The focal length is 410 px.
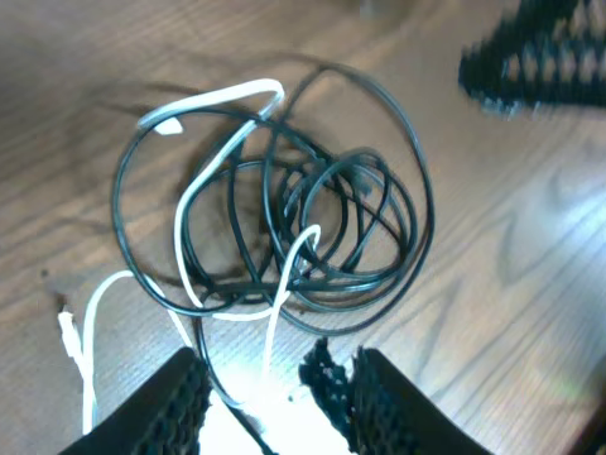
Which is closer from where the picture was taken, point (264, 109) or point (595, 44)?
point (595, 44)

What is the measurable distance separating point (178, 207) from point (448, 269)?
223 mm

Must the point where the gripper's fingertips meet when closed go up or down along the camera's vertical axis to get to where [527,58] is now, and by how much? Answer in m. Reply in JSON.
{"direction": "up", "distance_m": 0.088}

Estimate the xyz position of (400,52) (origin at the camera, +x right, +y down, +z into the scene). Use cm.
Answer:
(8.3, -14.9, 35.2)

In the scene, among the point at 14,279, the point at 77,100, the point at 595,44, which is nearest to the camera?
the point at 595,44

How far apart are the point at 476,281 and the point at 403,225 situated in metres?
0.085

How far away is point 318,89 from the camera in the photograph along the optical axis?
1.044 ft

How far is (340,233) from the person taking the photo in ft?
1.023

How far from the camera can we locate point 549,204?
1.308 feet

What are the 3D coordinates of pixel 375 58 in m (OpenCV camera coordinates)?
(0.060, -0.139, 0.341)

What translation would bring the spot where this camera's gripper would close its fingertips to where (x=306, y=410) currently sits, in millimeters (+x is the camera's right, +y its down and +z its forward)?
(8, 94, 193)

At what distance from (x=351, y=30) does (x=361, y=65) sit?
29 mm

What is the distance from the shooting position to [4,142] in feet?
0.768

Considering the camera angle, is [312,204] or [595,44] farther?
[312,204]

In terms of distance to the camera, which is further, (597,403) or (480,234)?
(597,403)

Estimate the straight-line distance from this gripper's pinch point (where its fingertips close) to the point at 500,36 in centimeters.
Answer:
12.7

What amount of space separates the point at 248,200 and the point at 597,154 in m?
0.373

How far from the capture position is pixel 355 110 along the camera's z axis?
1.078 feet

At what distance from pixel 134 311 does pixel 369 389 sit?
0.668 feet

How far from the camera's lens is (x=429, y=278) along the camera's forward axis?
13.31 inches

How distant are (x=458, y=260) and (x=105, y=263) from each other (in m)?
0.274

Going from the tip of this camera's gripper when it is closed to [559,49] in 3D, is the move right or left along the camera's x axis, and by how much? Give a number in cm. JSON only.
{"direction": "right", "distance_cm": 8.4}

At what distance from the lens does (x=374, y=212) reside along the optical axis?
0.323 metres

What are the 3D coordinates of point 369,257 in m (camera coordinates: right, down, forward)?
(0.051, 0.023, 0.319)

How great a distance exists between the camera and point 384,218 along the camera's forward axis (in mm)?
328

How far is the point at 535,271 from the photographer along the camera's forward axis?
0.383 meters

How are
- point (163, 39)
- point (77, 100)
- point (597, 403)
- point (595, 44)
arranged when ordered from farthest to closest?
point (597, 403), point (163, 39), point (77, 100), point (595, 44)
